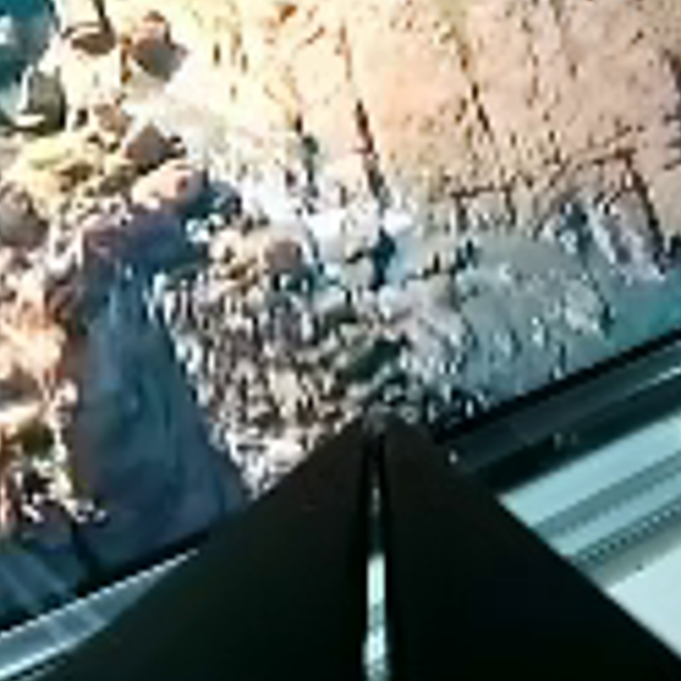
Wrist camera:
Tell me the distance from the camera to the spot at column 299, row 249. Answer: Approx. 361 millimeters.
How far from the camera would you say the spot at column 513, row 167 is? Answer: Approx. 398 millimeters.
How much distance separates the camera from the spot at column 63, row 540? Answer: Approx. 336 millimeters.
